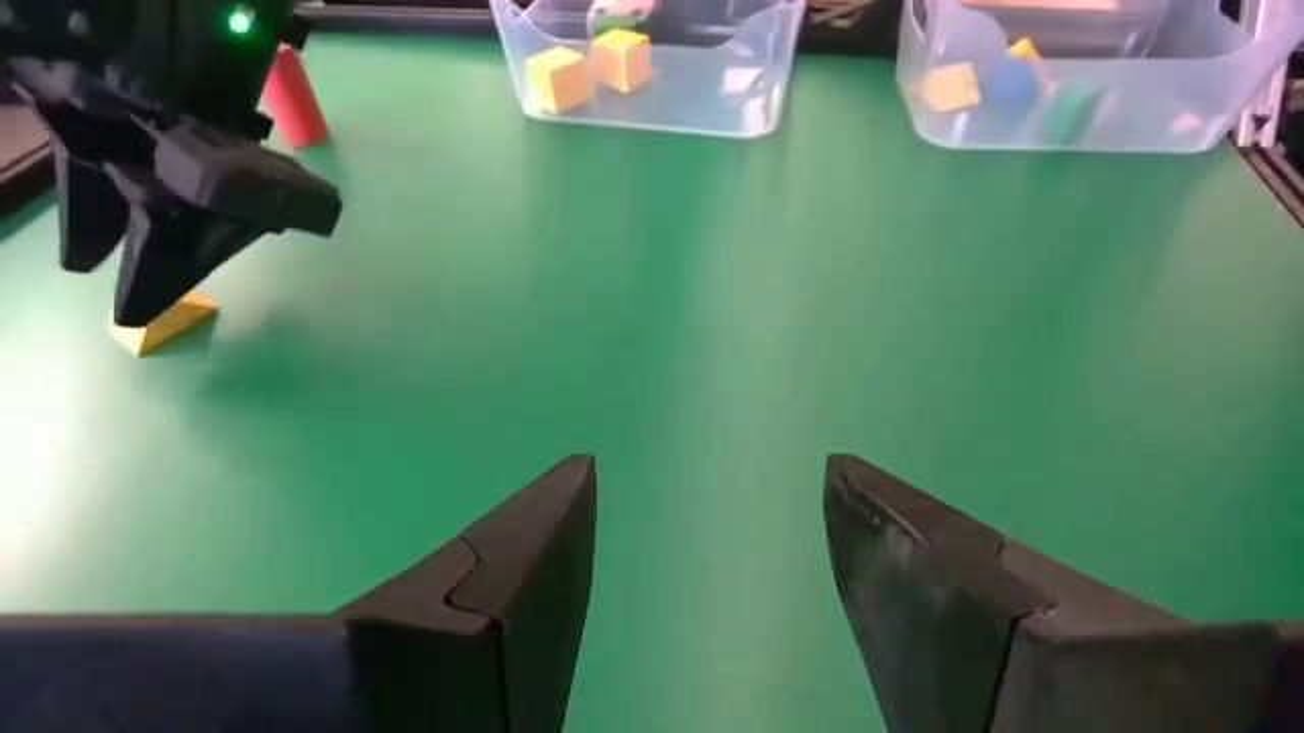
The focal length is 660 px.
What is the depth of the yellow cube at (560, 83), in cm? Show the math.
True size ≈ 3.6 cm
Edge pixels: (549, 52), (570, 109)
Apparent size = √((570 - 549)² + (109 - 52)²) = 61 px
Distance = focal length × true size / apparent size = 660 × 3.6 / 61 = 39.0 cm
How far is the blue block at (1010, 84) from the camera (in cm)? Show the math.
True size ≈ 3.2 cm
Edge pixels: (981, 84), (1038, 84)
Apparent size = 1038 - 981 = 57 px
Distance = focal length × true size / apparent size = 660 × 3.2 / 57 = 37.1 cm
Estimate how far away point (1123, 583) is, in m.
0.214
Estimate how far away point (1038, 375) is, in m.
0.277
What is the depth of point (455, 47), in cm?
54.2
